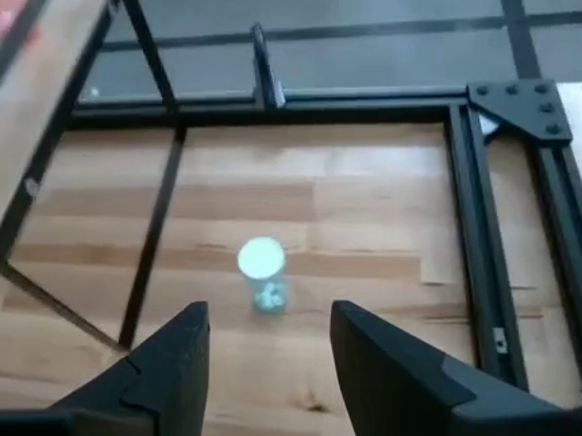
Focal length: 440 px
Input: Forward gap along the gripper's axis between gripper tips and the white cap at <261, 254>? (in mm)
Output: Estimated 138 mm.
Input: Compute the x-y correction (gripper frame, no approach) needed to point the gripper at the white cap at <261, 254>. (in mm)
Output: Go 4 mm to the right and 39 mm down.
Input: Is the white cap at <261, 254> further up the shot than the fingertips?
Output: Yes.
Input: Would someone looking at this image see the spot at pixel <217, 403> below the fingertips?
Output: Yes.
